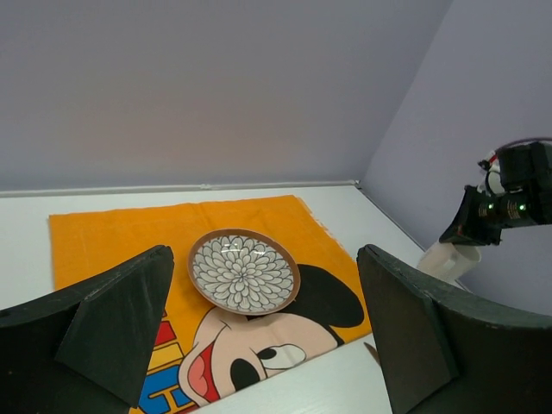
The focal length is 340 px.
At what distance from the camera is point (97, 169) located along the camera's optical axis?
699 mm

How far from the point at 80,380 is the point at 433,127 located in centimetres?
99.2

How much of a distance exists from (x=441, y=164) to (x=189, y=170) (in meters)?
0.66

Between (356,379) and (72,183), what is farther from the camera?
(72,183)

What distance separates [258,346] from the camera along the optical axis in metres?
0.52

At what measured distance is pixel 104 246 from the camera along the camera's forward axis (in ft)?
1.92

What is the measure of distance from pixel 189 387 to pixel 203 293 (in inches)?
5.44

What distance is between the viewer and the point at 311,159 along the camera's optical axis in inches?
38.43

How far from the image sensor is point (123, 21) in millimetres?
560

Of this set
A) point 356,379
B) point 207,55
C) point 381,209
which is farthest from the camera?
point 381,209

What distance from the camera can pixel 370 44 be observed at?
2.667 feet

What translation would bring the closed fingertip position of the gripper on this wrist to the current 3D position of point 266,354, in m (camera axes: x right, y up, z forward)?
(-0.012, -0.201, 0.363)

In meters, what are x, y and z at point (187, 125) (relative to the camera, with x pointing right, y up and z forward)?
(-0.197, 0.188, 0.731)

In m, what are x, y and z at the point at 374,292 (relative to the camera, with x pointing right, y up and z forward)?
(0.037, -0.031, 0.128)

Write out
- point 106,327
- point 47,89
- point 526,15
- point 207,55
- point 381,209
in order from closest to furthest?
point 106,327 < point 47,89 < point 207,55 < point 526,15 < point 381,209

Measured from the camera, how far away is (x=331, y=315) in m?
0.61

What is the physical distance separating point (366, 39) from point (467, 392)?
0.87 metres

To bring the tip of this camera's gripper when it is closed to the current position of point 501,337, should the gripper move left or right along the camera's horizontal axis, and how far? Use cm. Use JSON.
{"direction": "right", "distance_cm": 4.3}

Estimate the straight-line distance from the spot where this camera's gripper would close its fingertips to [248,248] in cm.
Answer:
52.8

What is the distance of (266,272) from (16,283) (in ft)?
1.28

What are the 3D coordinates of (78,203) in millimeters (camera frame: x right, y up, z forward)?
(-390, 17, 654)

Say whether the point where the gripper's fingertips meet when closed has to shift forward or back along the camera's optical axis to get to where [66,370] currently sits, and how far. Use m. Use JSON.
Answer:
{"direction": "back", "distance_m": 0.073}

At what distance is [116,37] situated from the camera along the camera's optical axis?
569mm

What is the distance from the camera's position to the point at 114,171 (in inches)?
28.33

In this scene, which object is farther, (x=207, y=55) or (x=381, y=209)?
(x=381, y=209)

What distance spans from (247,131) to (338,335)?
501mm

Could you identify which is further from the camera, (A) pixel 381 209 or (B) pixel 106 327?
(A) pixel 381 209
